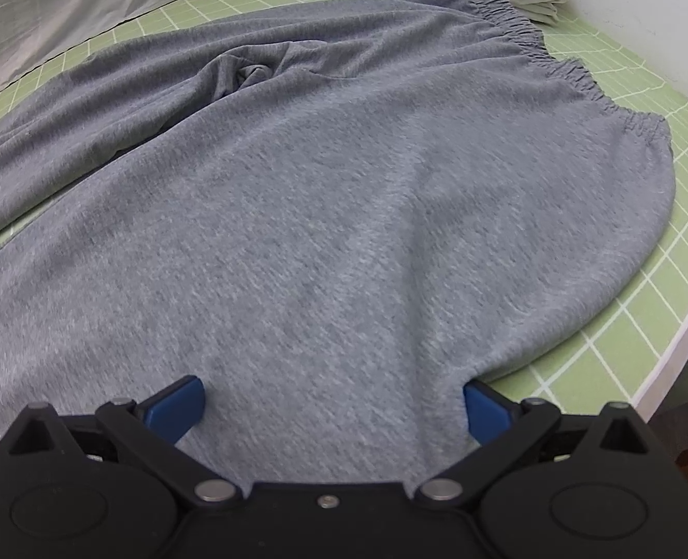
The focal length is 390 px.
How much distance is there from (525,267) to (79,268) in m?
0.238

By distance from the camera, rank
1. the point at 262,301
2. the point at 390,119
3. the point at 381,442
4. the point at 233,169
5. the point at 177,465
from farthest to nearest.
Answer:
1. the point at 390,119
2. the point at 233,169
3. the point at 262,301
4. the point at 381,442
5. the point at 177,465

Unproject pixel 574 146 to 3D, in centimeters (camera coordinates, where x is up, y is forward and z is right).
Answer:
(10.1, 24.4, 17.7)

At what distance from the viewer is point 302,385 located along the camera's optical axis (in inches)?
5.95

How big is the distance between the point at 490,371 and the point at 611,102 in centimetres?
31.3

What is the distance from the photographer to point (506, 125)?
252 millimetres

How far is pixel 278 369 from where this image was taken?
0.155 m

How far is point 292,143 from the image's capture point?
0.223 metres

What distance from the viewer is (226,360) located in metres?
0.156

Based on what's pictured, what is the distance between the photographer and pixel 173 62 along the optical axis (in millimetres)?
262

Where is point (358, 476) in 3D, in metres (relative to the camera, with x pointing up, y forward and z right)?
(-0.074, 0.132, 0.006)

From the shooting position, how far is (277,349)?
159mm

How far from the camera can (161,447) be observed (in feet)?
0.213

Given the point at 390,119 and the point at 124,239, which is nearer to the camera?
the point at 124,239

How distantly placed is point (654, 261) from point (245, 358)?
257 mm

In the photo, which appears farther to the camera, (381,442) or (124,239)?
(124,239)

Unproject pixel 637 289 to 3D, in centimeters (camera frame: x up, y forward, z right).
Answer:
(-0.6, 18.5, 17.8)

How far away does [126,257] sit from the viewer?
182 mm

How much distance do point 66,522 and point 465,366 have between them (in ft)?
0.496

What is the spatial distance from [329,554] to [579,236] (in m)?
0.220

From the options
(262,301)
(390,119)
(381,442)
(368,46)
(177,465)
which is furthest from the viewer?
(368,46)

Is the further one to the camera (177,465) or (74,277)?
(74,277)

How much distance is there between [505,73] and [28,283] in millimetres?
387
